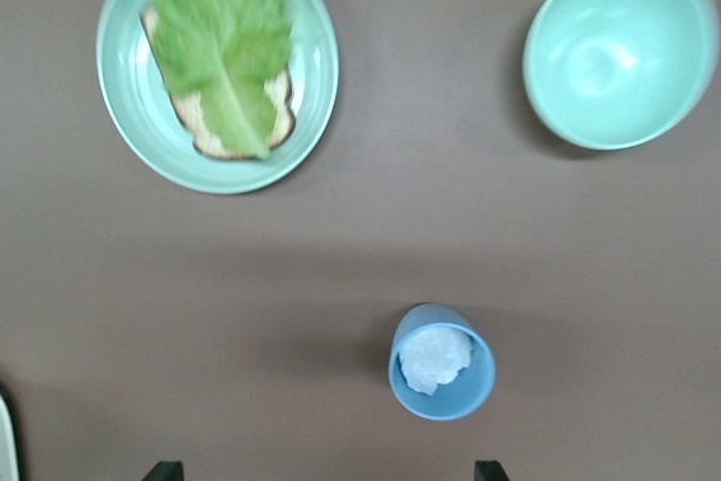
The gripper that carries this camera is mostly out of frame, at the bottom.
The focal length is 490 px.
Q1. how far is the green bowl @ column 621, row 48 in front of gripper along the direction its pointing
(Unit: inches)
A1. Around 10.1 inches.

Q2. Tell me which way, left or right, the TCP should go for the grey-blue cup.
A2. Right.

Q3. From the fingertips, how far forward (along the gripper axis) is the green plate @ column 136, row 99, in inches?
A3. Around 10.8 inches.

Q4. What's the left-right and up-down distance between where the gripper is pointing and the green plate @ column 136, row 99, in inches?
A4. Left: 7.3 inches, then up: 7.9 inches.

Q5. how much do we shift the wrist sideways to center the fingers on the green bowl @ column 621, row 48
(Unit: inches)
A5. Right: 8.8 inches.

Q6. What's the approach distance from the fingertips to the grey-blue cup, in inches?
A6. Around 9.3 inches.

